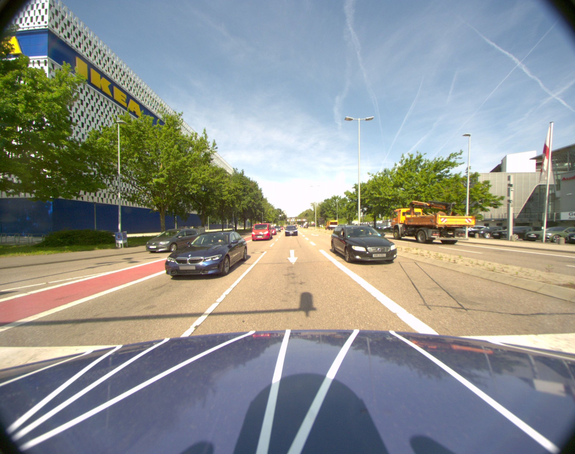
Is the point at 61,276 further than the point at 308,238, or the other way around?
the point at 308,238

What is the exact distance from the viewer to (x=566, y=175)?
2721 centimetres

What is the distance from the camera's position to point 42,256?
40.2 feet

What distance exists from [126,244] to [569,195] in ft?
171

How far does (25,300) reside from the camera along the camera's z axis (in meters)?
5.08

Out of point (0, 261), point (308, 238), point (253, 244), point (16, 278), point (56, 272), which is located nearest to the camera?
point (16, 278)

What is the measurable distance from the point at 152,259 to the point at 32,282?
198 inches

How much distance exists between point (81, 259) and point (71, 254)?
8.82ft

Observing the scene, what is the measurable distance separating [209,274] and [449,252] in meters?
12.5

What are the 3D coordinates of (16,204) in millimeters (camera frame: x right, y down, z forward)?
(-32391, -2884, 24042)

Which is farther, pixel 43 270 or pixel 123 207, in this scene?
pixel 123 207

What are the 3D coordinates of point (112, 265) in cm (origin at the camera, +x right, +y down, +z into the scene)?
(-879, 179, 1010)

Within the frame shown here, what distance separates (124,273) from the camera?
316 inches

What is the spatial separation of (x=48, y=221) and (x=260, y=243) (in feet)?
86.5

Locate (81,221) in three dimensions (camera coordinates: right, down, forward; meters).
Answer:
(-27.78, -1.01, 27.16)

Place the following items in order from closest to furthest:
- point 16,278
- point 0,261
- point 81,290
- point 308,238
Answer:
point 81,290 < point 16,278 < point 0,261 < point 308,238

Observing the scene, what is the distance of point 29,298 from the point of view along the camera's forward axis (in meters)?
5.15

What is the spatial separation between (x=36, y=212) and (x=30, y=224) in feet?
5.28

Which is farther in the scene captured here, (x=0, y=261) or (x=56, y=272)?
(x=0, y=261)

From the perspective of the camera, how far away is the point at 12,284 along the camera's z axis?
6612 millimetres

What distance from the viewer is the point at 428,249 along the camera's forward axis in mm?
12737

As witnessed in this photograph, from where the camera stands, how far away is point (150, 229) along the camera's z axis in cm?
4020

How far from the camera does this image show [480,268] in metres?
6.18
